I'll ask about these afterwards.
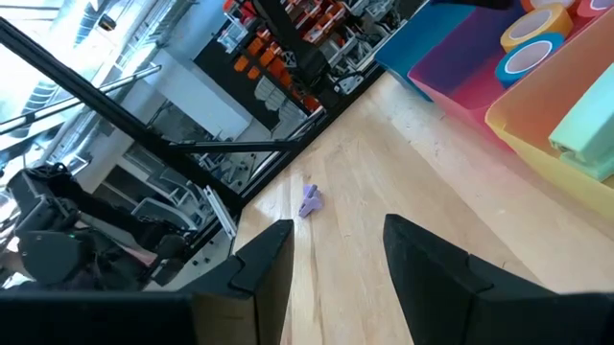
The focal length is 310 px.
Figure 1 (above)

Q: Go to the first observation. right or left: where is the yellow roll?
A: right
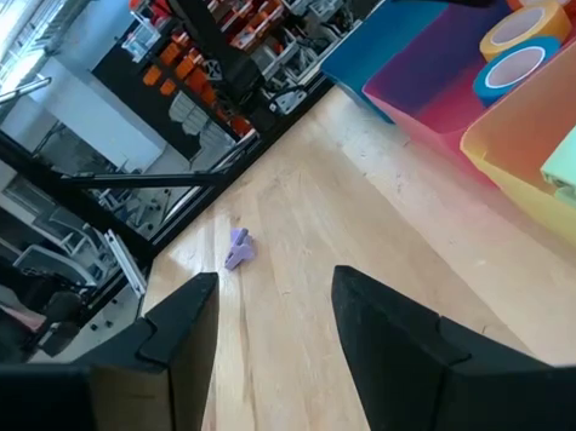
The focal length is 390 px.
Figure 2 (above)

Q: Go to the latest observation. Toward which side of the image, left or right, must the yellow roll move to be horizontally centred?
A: left
